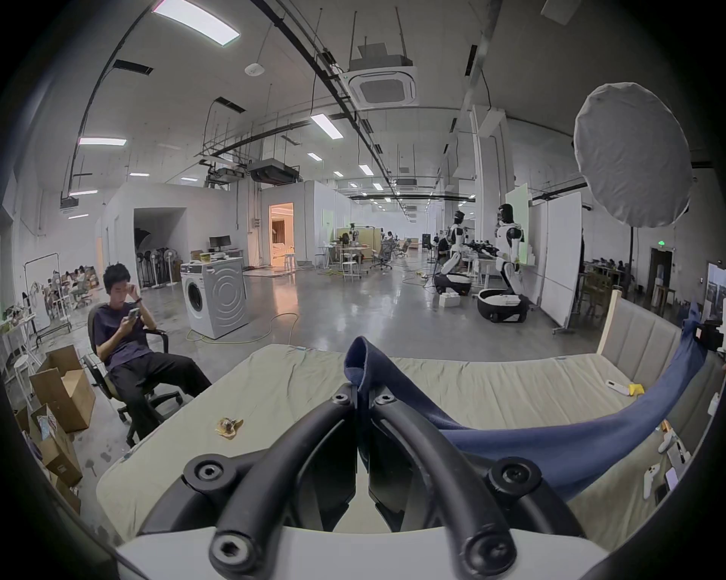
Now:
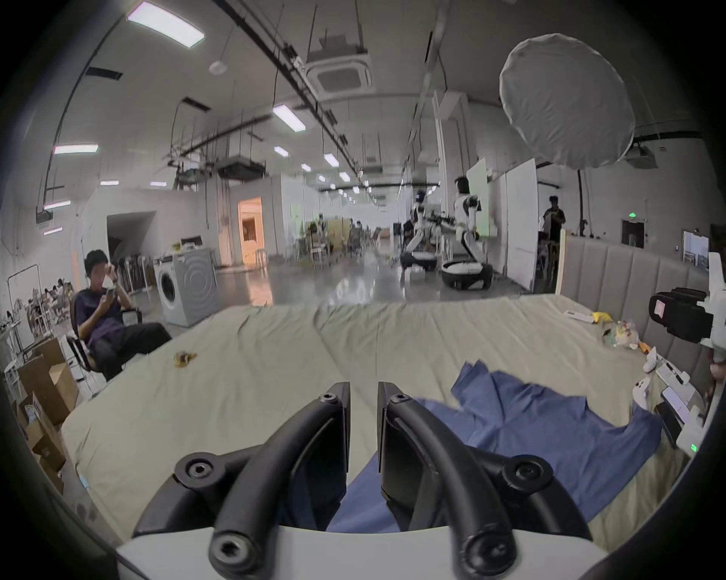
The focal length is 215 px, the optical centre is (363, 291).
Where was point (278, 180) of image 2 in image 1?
[311, 186]
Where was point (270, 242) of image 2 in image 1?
[300, 247]
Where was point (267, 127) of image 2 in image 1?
[303, 133]
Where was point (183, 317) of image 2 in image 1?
[210, 328]
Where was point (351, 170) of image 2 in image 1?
[385, 179]
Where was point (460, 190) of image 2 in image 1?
[504, 218]
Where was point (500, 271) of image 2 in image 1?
[534, 301]
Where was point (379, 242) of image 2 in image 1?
[408, 254]
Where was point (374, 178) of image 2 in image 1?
[407, 189]
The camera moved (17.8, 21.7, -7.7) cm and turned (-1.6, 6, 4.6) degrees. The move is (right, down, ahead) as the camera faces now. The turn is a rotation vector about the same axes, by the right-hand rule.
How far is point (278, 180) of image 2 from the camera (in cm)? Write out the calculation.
Match in image 1: (311, 186)
Lens distortion: too large to triangulate
Depth ≈ 618.6 cm
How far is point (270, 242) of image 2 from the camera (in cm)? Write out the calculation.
Match in image 1: (300, 247)
Lens distortion: small
Without the rotation = (300, 247) rotated by (1.6, -6, -4.6) degrees = (270, 245)
Disparity in y = 245 − 242 = 3 px, too small to triangulate
Depth ≈ 664.8 cm
